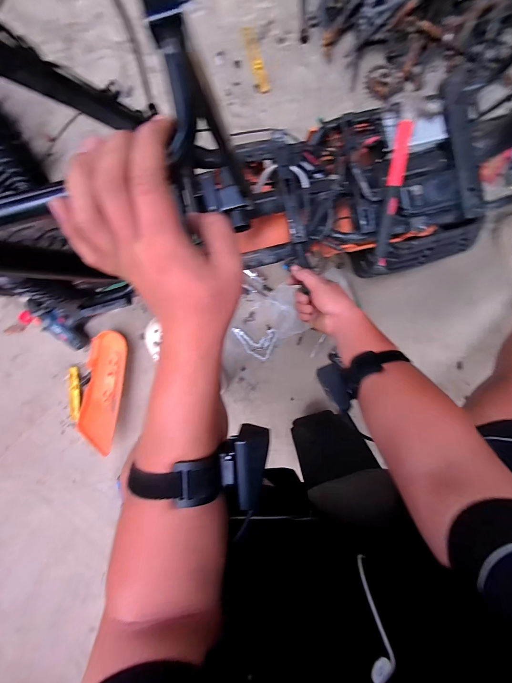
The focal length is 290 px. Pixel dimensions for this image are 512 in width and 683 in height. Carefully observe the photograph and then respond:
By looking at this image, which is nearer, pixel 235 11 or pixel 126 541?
pixel 126 541

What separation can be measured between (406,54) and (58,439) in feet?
4.513

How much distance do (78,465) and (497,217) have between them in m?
1.382

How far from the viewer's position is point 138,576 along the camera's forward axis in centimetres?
22.3

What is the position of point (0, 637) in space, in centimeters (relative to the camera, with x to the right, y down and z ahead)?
(-82.0, 95.1, 92.6)

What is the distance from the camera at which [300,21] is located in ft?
2.386

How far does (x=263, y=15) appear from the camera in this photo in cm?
73.7

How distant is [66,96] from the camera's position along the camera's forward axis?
1.146ft

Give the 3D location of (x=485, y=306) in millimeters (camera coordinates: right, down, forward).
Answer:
(645, -99, 812)

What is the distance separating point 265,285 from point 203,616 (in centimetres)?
69.1

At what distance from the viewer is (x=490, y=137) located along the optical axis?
46.7cm

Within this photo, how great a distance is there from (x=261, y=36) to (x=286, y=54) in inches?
2.99

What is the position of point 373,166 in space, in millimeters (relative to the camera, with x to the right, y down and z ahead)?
(207, -309, 509)

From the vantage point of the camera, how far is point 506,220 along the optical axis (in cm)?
75.8

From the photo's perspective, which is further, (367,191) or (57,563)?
(57,563)

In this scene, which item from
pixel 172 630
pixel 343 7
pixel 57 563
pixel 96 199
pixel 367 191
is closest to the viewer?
pixel 96 199

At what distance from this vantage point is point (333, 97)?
2.457ft

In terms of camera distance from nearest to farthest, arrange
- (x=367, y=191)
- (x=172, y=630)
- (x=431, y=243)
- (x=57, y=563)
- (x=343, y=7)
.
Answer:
(x=172, y=630) < (x=367, y=191) < (x=431, y=243) < (x=343, y=7) < (x=57, y=563)

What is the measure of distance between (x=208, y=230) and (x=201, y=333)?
0.075m

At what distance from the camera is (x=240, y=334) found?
819 mm

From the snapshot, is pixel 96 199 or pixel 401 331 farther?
pixel 401 331

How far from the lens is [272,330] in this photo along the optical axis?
820mm

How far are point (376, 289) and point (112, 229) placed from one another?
0.775 meters
